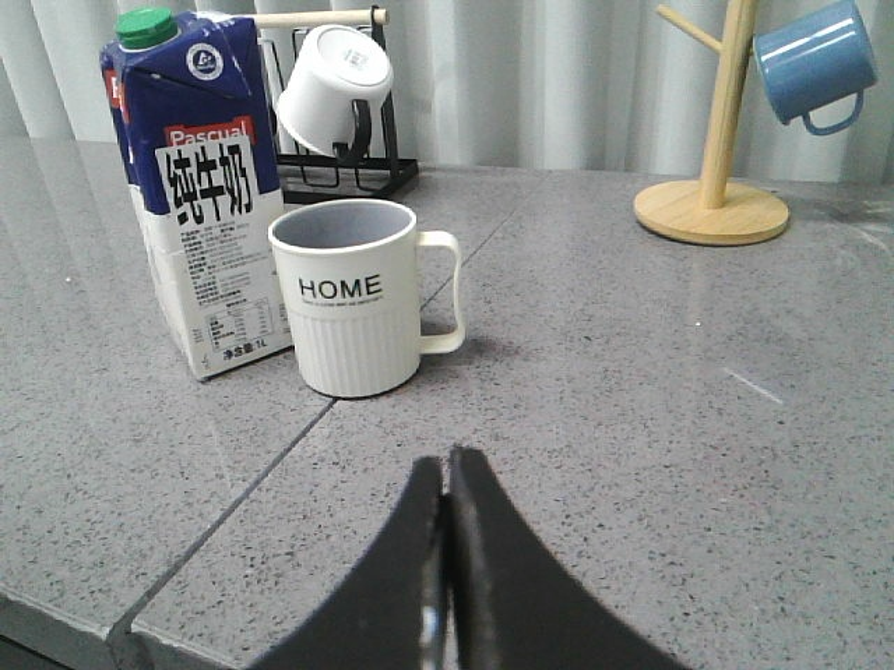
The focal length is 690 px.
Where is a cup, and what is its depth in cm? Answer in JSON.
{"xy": [342, 251], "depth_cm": 35.2}
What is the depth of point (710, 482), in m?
0.326
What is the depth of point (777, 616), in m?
0.262
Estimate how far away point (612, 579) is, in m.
0.280
